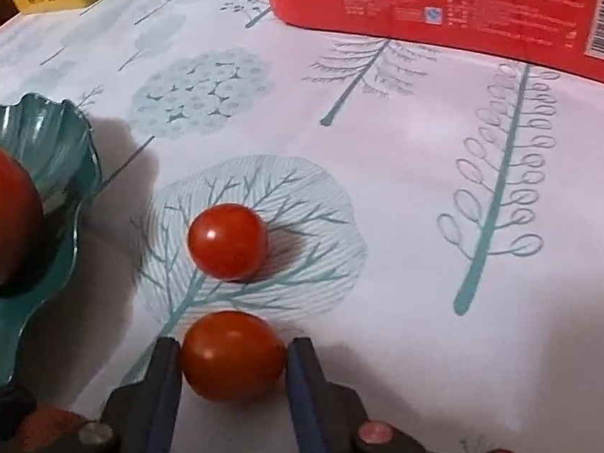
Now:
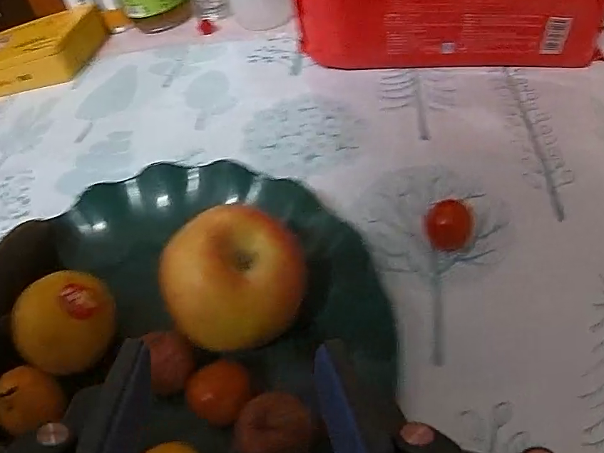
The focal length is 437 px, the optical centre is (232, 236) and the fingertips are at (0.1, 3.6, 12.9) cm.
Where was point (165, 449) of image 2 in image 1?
out of view
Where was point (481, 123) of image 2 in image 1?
[430, 124]
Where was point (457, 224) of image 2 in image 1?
[230, 243]
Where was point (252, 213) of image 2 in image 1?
out of view
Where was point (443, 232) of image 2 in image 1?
[205, 247]
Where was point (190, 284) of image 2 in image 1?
out of view
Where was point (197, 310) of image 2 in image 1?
out of view
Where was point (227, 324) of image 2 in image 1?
out of view
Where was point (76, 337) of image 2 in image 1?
out of view
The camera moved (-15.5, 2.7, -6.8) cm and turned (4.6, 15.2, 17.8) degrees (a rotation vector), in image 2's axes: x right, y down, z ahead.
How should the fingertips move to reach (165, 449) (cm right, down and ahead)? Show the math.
In image 1: out of view, so can't triangulate
Depth ≈ 16.6 cm
Right of the camera ≈ -2.8 cm
Down from the camera ≈ 8.9 cm
From the fingertips = (right, down, depth) - fingertips = (-2.8, 8.9, 16.6) - (0.1, 3.6, 12.9) = (-2.9, 5.3, 3.7) cm
Between the fingers? no
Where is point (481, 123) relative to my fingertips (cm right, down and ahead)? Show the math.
In image 1: (430, 124)
Lens distortion: too large to triangulate
Depth ≈ 26.6 cm
Right of the camera ≈ 17.6 cm
Down from the camera ≈ -8.0 cm
From the fingertips = (right, down, depth) - fingertips = (17.6, -8.0, 26.6) - (0.1, 3.6, 12.9) = (17.5, -11.6, 13.7) cm
Between the fingers? no
